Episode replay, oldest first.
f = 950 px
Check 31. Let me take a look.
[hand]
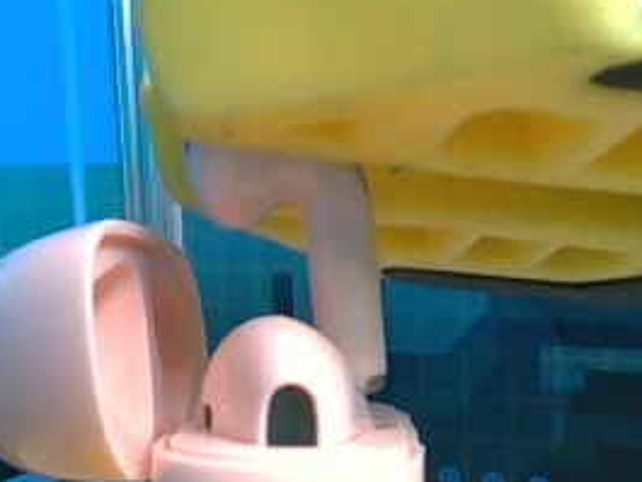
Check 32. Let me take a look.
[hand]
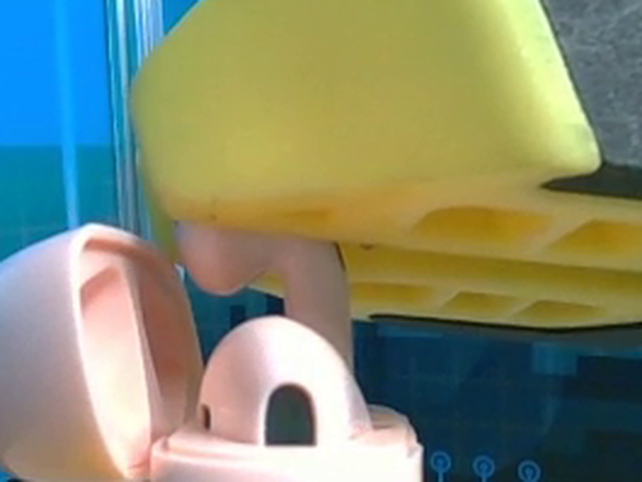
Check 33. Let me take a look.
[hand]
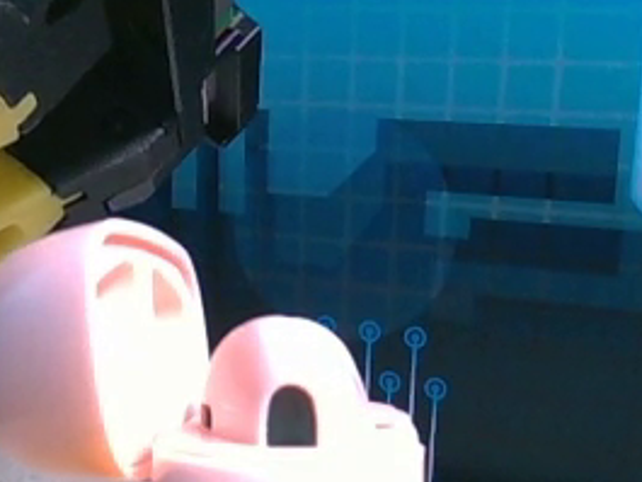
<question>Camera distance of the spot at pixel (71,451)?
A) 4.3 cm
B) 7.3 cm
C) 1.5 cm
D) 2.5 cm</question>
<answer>B</answer>
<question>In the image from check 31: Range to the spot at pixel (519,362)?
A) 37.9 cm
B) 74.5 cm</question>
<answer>B</answer>
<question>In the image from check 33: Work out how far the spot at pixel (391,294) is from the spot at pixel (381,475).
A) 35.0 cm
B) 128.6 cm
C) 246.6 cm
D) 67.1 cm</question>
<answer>D</answer>
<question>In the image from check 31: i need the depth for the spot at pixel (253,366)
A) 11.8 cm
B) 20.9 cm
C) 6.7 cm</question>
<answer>C</answer>
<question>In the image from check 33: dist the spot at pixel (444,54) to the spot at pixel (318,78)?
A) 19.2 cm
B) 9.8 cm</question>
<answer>B</answer>
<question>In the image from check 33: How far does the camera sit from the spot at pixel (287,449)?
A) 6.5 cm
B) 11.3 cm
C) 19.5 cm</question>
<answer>A</answer>
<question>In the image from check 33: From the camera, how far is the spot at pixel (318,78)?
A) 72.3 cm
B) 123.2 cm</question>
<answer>A</answer>
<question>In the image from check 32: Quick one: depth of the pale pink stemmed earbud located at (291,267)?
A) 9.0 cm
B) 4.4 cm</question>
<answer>A</answer>
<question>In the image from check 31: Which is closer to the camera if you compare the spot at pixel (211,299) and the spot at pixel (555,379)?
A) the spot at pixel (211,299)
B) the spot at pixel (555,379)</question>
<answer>B</answer>
